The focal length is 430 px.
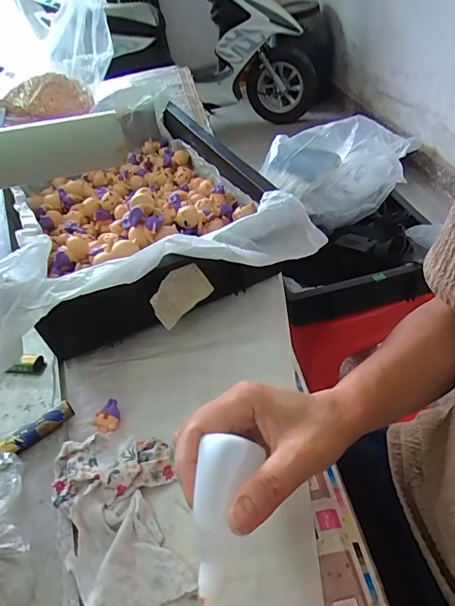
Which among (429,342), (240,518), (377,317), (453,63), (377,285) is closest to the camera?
(240,518)

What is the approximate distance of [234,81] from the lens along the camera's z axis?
2281 mm

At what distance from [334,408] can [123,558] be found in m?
0.19

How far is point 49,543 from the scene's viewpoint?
0.33 metres

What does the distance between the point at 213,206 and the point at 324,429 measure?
1.126 feet

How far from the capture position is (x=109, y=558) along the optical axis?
1.007ft

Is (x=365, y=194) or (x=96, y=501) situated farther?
(x=365, y=194)

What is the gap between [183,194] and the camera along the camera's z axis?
0.59 m

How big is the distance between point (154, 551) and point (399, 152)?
78.3 cm

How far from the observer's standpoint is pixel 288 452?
0.25 metres

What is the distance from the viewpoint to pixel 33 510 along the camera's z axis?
1.141 ft

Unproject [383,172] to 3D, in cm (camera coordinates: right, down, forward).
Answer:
(29.6, -24.6, 81.0)

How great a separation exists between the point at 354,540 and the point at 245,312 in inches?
9.83

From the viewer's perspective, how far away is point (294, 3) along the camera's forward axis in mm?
2206

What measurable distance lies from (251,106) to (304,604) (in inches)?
98.74

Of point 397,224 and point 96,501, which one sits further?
point 397,224

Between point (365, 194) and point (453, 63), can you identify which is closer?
point (365, 194)

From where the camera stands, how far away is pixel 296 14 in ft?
7.26

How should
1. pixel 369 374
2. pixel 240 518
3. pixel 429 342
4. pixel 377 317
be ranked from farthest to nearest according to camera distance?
pixel 377 317 > pixel 429 342 > pixel 369 374 > pixel 240 518

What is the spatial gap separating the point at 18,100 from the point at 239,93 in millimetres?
1849

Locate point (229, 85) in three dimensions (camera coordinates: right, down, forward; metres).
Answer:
(0.009, -1.174, 2.306)

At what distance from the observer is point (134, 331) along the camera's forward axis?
1.566 ft

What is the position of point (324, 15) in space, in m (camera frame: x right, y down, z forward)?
(0.517, -1.527, 2.273)
